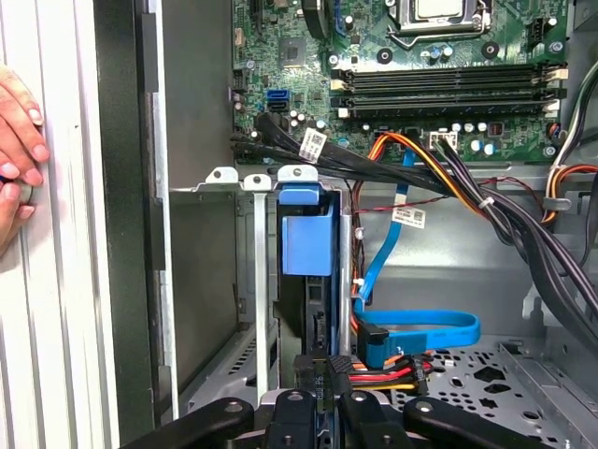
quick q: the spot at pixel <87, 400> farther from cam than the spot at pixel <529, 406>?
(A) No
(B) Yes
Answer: B
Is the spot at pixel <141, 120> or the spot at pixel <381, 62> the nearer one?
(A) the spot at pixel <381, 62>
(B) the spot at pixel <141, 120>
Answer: B
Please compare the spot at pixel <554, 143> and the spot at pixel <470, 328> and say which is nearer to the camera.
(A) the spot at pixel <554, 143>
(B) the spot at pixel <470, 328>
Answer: B
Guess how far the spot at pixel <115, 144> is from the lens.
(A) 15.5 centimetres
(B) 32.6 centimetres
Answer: A
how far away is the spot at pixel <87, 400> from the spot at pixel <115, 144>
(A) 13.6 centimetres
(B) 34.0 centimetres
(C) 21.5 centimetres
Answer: B
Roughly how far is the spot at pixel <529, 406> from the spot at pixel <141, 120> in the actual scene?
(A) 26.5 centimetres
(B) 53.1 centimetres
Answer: A
